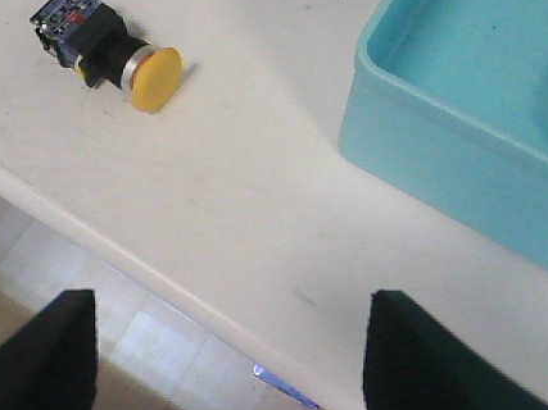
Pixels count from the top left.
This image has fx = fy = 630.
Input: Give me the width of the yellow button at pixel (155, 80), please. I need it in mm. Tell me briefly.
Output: Around 38 mm, I'd say.
